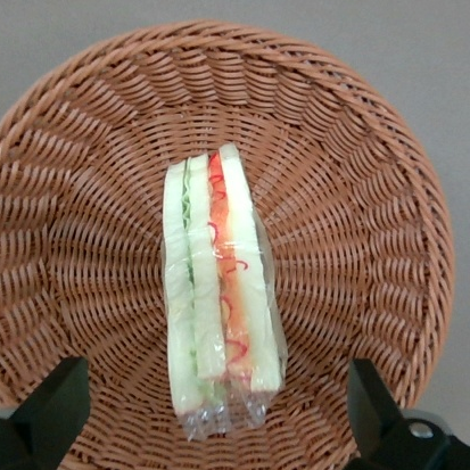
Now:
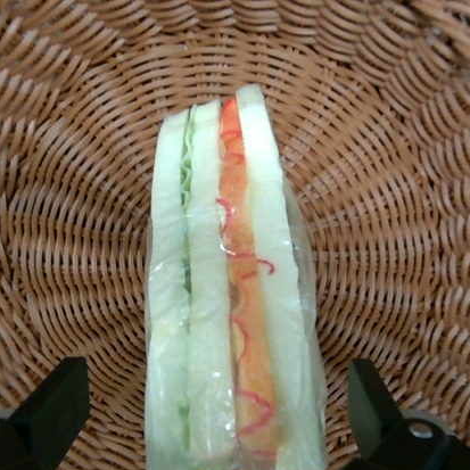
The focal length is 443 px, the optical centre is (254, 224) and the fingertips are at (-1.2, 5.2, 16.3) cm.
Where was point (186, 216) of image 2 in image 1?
[187, 234]
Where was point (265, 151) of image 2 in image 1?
[240, 190]
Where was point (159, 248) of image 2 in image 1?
[171, 256]
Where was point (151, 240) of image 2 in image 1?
[165, 251]
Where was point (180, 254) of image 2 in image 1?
[185, 259]
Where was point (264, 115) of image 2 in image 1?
[239, 165]
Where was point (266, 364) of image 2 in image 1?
[244, 322]
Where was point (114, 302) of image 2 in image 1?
[130, 304]
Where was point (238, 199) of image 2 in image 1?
[222, 222]
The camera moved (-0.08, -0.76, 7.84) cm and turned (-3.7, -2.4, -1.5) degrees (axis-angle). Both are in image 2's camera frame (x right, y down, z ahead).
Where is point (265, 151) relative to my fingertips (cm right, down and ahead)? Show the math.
Same point in image 1: (240, 190)
Lens distortion: small
Corrected for the turn = (240, 190) rotated by (3.7, 2.4, 1.5) degrees = (260, 161)
Shift in y = 161 - 151 = 10 px
Pixels from centre = 161 - 224 = -63 px
Depth = (focal length * move down - pixels from centre * move ahead) / shift = (443 * (-0.76) - (-63) * 7.84) / 10 = (-336.68 - (-493.92)) / 10 = 157.24 / 10 = 15.7 cm
Right of the camera = (x - centre x) * depth / focal length = (265 - 254) * 15.7 / 443 = 0.4 cm
Down from the camera = (y - centre y) * depth / focal length = (151 - 224) * 15.7 / 443 = -2.6 cm
Offset = (right, down, depth) - fingertips = (0.4, -2.6, 15.7) - (-1.2, 5.2, 16.3) = (1.6, -7.8, -0.6) cm
Between the fingers? no
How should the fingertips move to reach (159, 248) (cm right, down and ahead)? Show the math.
Same point in image 1: (171, 256)
Lens distortion: small
Corrected for the turn = (171, 256) rotated by (3.7, 2.4, 1.5) degrees = (190, 225)
Shift in x = 190 - 159 = 31 px
Pixels from centre = 190 - 254 = -64 px
Depth = (focal length * move right - pixels from centre * move ahead) / shift = (443 * (-0.08) - (-64) * 7.84) / 31 = (-35.44 - (-501.76)) / 31 = 466.32 / 31 = 15.0 cm
Right of the camera = (x - centre x) * depth / focal length = (159 - 254) * 15.0 / 443 = -3.2 cm
Down from the camera = (y - centre y) * depth / focal length = (248 - 224) * 15.0 / 443 = 0.8 cm
Offset = (right, down, depth) - fingertips = (-3.2, 0.8, 15.0) - (-1.2, 5.2, 16.3) = (-2.0, -4.4, -1.3) cm
Between the fingers? no
